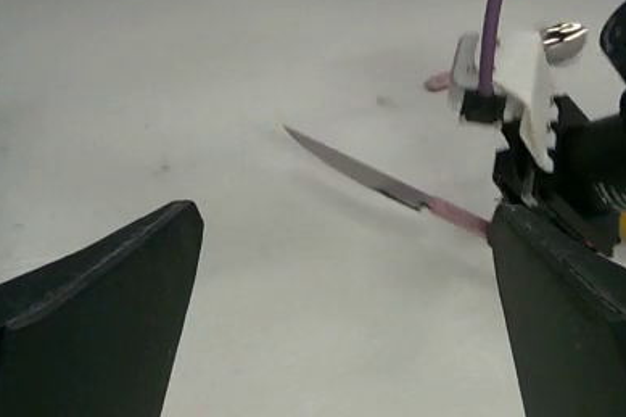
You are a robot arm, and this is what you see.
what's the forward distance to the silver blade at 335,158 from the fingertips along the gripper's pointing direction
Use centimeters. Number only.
22.0
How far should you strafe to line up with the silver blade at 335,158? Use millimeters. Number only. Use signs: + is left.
23
